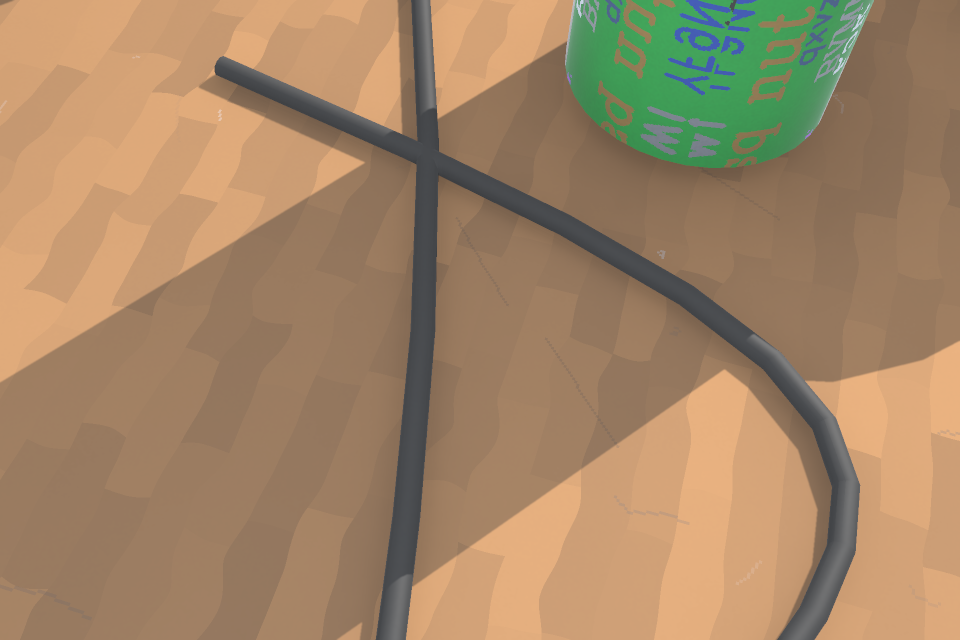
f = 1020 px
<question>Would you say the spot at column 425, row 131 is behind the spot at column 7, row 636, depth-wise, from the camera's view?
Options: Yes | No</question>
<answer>Yes</answer>
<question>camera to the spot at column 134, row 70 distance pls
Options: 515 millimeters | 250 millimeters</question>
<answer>250 millimeters</answer>
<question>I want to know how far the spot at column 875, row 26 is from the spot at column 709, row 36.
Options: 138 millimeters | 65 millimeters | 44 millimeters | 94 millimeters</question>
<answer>94 millimeters</answer>
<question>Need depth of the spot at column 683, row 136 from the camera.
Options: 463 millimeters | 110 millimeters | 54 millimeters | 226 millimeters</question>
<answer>226 millimeters</answer>
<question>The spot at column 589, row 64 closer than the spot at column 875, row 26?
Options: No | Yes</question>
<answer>Yes</answer>
